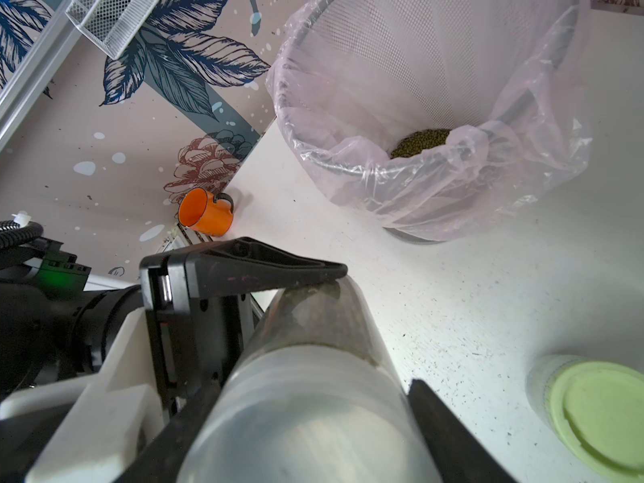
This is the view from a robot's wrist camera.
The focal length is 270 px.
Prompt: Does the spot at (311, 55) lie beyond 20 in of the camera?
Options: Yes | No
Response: No

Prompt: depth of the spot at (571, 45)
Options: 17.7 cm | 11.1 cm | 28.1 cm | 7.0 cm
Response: 17.7 cm

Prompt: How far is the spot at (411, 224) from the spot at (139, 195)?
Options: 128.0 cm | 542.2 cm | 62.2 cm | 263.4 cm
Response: 62.2 cm

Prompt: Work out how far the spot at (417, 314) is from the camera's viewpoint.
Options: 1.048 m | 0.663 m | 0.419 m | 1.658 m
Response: 0.419 m

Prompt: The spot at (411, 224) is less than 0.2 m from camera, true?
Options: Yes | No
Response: No

